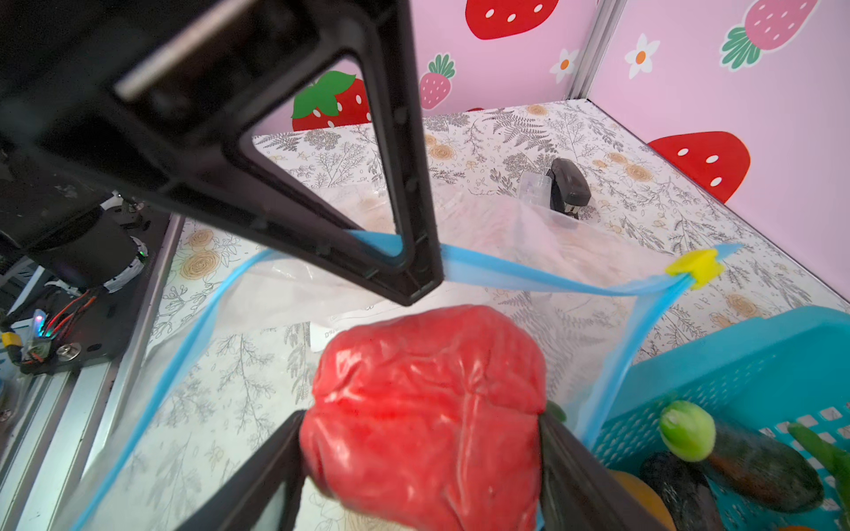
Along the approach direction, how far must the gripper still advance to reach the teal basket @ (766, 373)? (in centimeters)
about 8.9 cm
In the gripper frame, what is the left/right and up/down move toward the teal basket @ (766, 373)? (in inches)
right by 9.6 in; down by 2.9 in
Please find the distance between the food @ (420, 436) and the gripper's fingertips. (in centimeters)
about 1.8 cm
